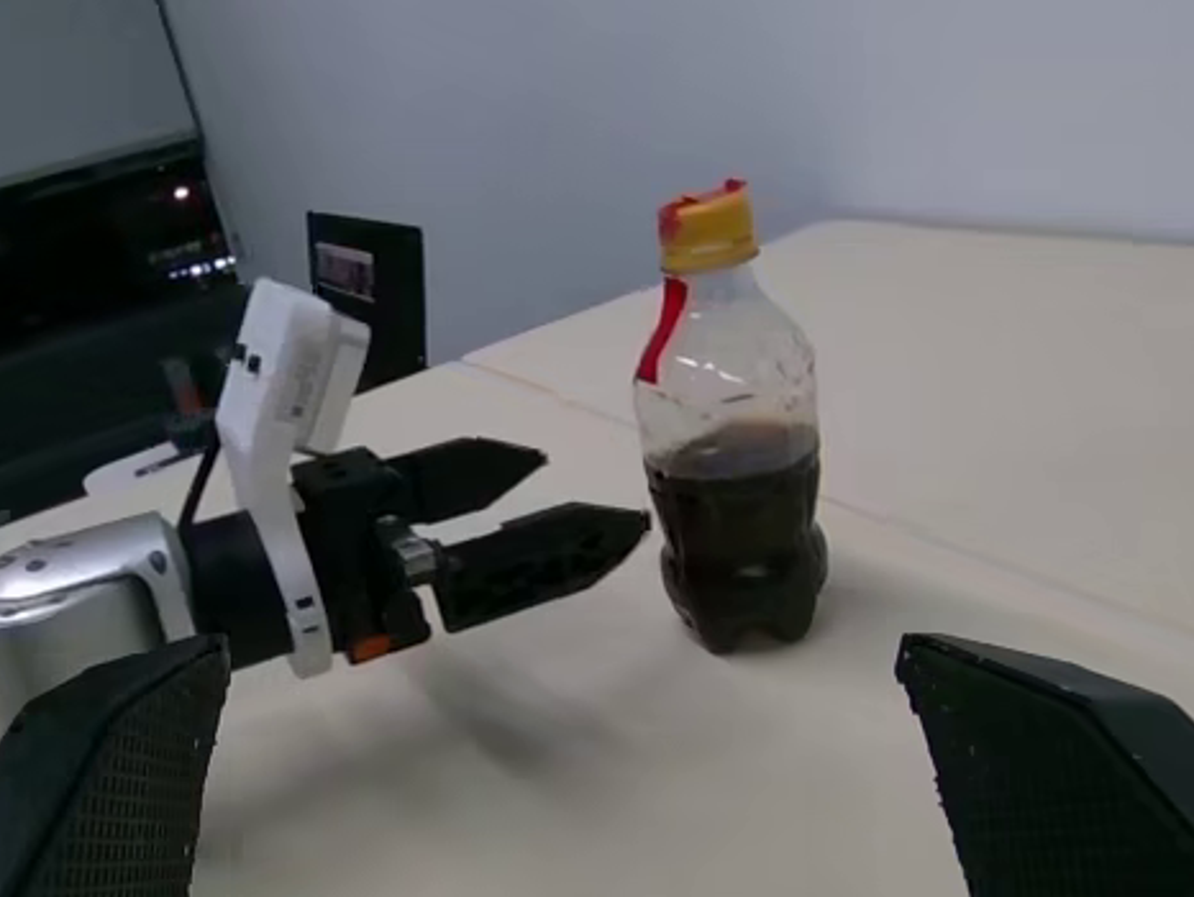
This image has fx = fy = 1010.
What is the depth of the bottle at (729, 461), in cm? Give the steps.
Physical span ≈ 15.6 cm
Endpoints: (713, 194), (741, 642)
Span in the image = √((741 − 713)² + (642 − 194)²) = 449 px
Distance = focal length × physical span / span in the image = 1010 × 15.6 / 449 = 35.1 cm
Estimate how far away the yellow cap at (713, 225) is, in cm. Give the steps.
Physical span ≈ 2.9 cm
Endpoints: (659, 237), (752, 218)
Span in the image = √((752 − 659)² + (237 − 218)²) = 95 px
Distance = focal length × physical span / span in the image = 1010 × 2.9 / 95 = 30.8 cm
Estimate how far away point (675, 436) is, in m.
0.343
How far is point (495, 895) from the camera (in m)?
0.302
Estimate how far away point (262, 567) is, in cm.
30.4
